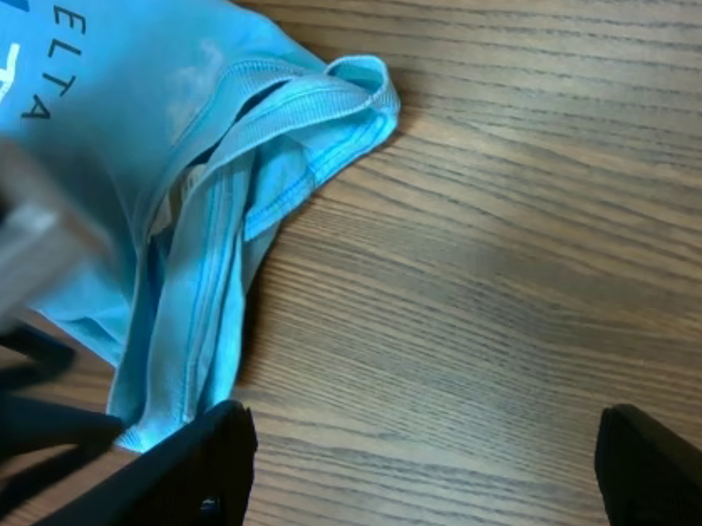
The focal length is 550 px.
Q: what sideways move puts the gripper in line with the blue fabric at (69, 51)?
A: My estimate is 158 mm to the left.
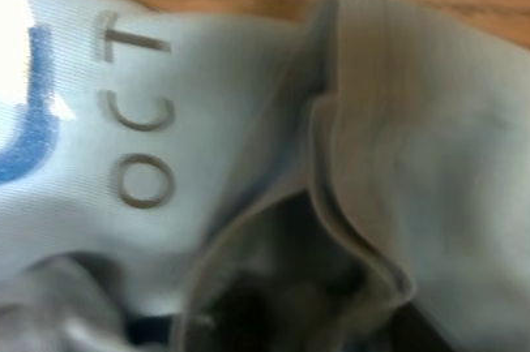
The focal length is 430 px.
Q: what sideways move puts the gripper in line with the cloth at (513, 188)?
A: My estimate is 44 mm to the right.
